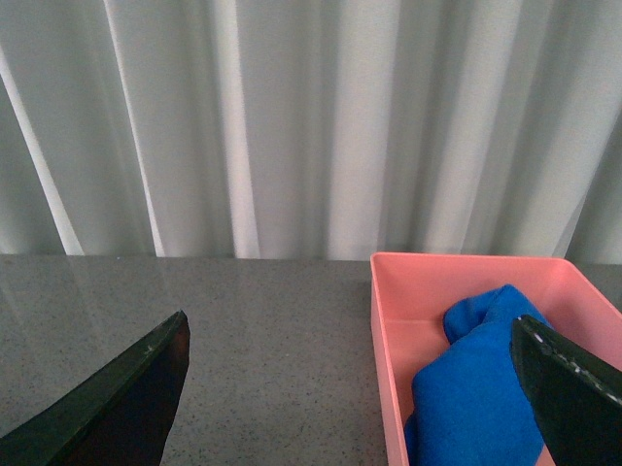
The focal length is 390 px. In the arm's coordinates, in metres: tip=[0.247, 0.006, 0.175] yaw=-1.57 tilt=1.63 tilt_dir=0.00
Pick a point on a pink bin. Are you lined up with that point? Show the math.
Pink bin: at (384, 340)
Spot straight below the gripper: below the image
Offset right in the image ≈ 0.057 m
Offset up in the image ≈ 0.200 m
Image right, in the arm's axes = (cos(yaw), sin(yaw)) = (cos(-1.57), sin(-1.57)) = (0.001, -1.000)
Image up, in the arm's axes = (-sin(yaw), cos(yaw)) = (1.000, 0.001)
Move = offset right × image right + offset up × image up = 0.057 × (0.001, -1.000) + 0.200 × (1.000, 0.001) = (0.200, -0.057) m
Goal = tip + move = (0.247, 0.006) + (0.200, -0.057) = (0.447, -0.051) m
Length of the move = √(0.200² + (-0.057)²) = 0.208 m
Lined up (within 0.02 m)? 0.208 ≥ 0.02, so no
